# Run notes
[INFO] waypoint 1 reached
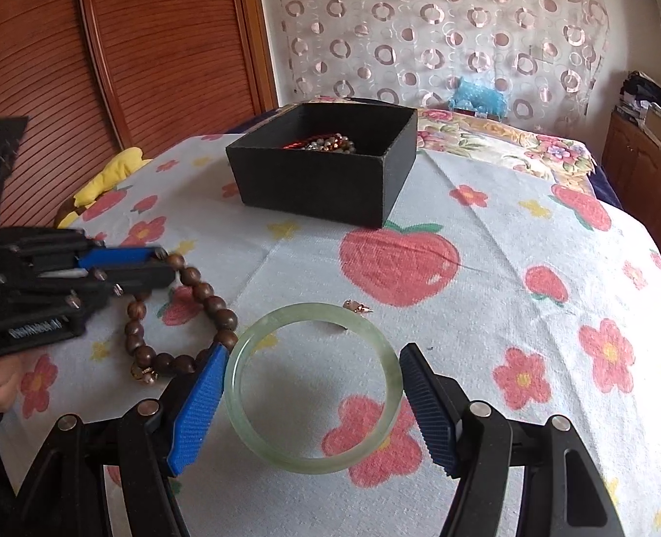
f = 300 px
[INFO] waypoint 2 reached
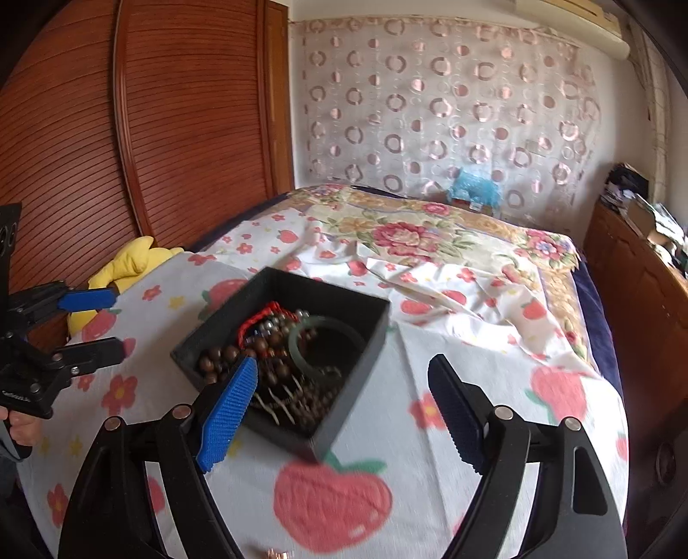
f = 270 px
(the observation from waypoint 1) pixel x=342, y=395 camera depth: 13 centimeters
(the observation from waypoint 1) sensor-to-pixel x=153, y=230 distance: 24 centimeters
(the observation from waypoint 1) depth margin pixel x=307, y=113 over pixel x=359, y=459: 20 centimeters
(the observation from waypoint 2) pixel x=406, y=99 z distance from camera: 146 centimeters
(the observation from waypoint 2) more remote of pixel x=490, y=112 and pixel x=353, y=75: pixel x=353, y=75
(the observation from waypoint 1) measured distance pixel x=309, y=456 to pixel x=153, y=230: 24 centimeters
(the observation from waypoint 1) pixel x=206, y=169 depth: 32 centimeters
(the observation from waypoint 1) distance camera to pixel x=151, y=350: 14 centimeters
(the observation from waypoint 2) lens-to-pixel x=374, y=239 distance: 97 centimeters
